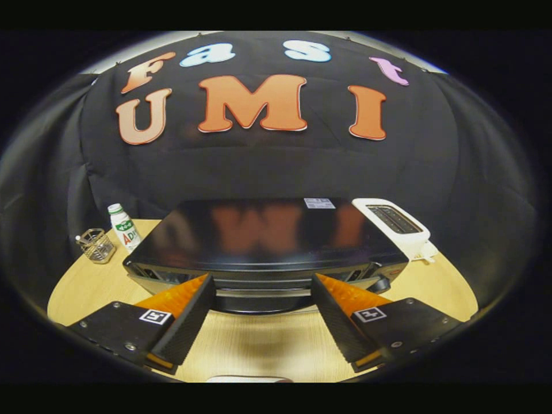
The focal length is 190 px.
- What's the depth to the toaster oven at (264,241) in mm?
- About 247 mm.
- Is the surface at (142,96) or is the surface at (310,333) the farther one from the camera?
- The surface at (142,96).
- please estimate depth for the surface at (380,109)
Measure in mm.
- About 512 mm.
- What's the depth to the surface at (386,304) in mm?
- About 78 mm.
